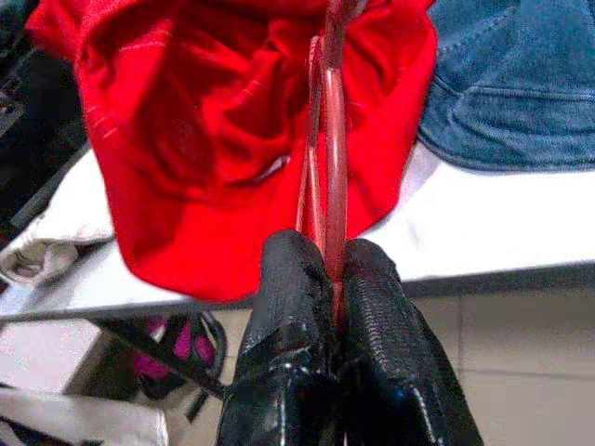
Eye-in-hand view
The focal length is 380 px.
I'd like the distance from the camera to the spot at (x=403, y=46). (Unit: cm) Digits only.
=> 23.1
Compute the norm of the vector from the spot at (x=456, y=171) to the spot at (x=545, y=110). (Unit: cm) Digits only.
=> 4.6
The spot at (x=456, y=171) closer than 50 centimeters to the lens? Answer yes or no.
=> Yes.
